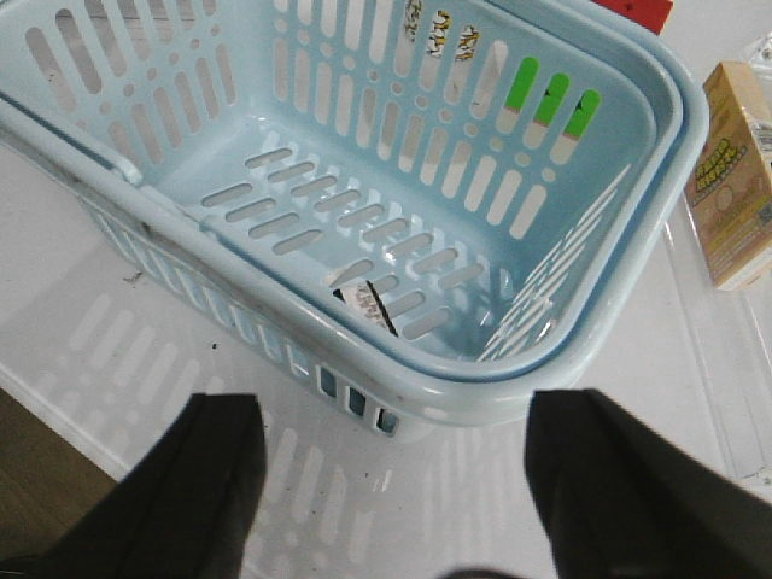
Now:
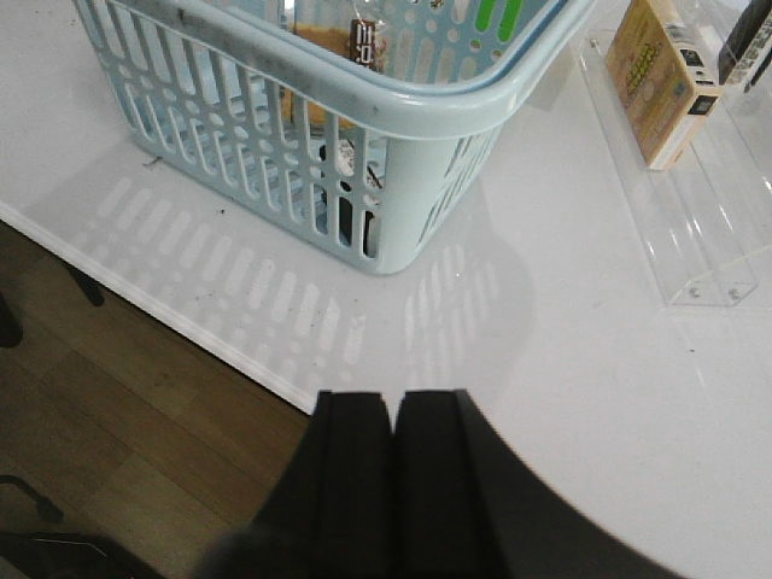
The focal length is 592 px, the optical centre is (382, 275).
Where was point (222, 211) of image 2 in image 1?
[214, 346]
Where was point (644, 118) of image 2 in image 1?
[715, 228]
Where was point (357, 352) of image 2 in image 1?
[365, 546]
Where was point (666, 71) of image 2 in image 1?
[750, 185]
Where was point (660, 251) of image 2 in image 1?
[726, 404]
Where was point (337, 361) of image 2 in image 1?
[340, 559]
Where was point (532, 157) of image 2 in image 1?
hidden
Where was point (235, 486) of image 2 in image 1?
hidden
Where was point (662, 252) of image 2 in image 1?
[729, 405]
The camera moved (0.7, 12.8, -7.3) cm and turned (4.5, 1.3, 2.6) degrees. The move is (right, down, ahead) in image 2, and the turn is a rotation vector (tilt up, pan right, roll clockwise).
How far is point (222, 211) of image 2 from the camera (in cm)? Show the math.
Same point in image 1: (214, 346)
Lens distortion: small
Without the rotation = (214, 346) rotated by (-4.5, -1.3, -2.6) degrees = (202, 402)
Parallax in y = 402 - 211 = 191 px
Pixels from centre = 402 - 275 = 127 px
Depth = (focal length * move down - pixels from centre * move ahead) / parallax = (592 * 12.8 - 127 * (-7.3)) / 191 = (7577.6 - (-927.1)) / 191 = 8504.7 / 191 = 44.5 cm
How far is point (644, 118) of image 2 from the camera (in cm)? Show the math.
Same point in image 1: (715, 228)
Lens distortion: small
Without the rotation = (715, 228) rotated by (-4.5, -1.3, -2.6) degrees = (695, 260)
Parallax in y = 260 - 118 = 142 px
Pixels from centre = 260 - 275 = -15 px
Depth = (focal length * move down - pixels from centre * move ahead) / parallax = (592 * 12.8 - (-15) * (-7.3)) / 142 = (7577.6 - 109.5) / 142 = 7468.1 / 142 = 52.6 cm
